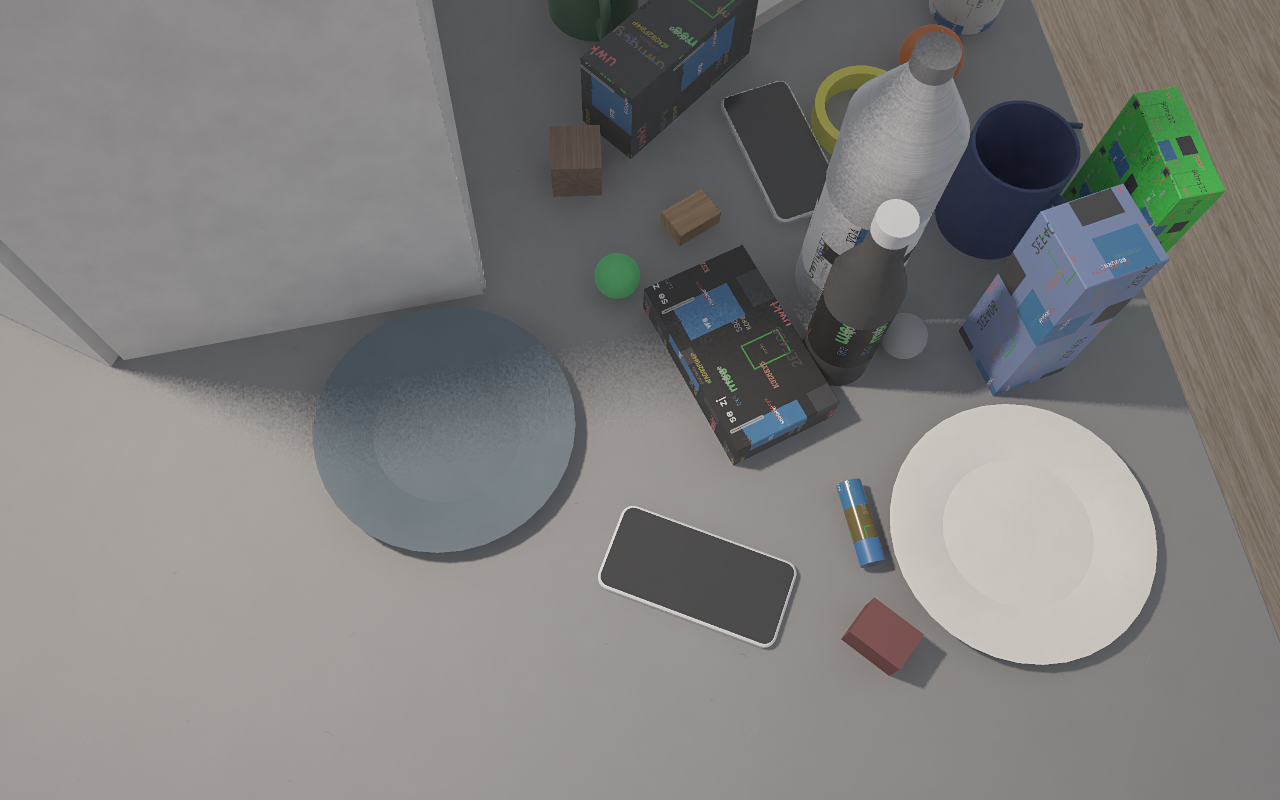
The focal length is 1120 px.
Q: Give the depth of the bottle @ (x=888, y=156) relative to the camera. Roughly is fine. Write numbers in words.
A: seventy-seven centimetres
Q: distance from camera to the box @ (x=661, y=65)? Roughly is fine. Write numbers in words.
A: ninety-seven centimetres
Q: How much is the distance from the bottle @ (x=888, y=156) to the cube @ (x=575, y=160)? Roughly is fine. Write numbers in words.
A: thirty-two centimetres
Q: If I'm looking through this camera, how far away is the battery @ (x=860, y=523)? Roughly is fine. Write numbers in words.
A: ninety centimetres
